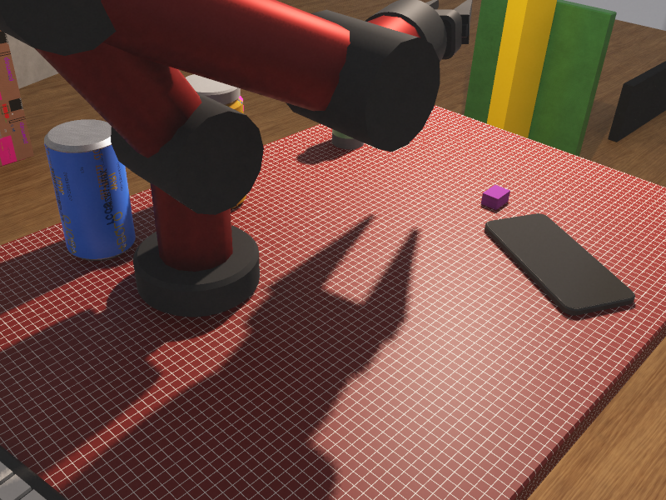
pixel (x=72, y=161)-the block at (x=495, y=197) closer to camera: Pixel (x=72, y=161)
the phone at (x=559, y=264) depth from viewpoint: 67.1 centimetres
the can at (x=90, y=190) z distance from camera: 61.6 centimetres
spatial distance pixel (x=289, y=152) to the block at (x=495, y=197): 27.1 centimetres
pixel (x=429, y=427) camera distance: 50.2 centimetres
pixel (x=489, y=17) distance from lens: 252.2 centimetres
depth order pixel (x=474, y=396) vs pixel (x=598, y=431) - farther: Pixel (x=598, y=431)
pixel (x=399, y=336) depth estimate: 58.6 centimetres
